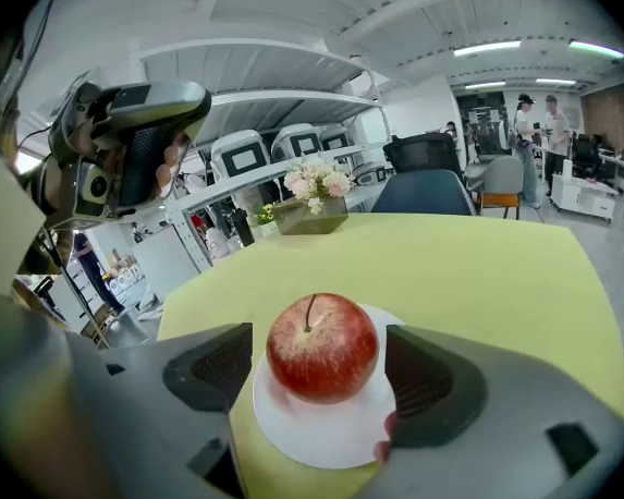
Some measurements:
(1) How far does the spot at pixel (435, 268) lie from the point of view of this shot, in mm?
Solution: 200 millimetres
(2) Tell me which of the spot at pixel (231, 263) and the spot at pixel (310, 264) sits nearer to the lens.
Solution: the spot at pixel (310, 264)
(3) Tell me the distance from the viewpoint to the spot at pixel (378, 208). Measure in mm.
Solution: 674 millimetres
